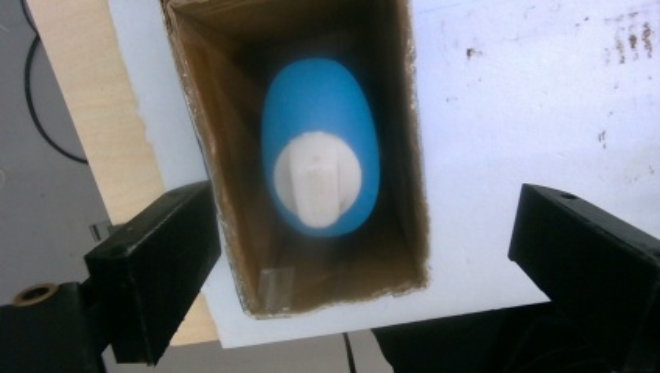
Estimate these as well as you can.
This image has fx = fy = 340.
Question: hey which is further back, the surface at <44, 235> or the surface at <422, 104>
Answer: the surface at <44, 235>

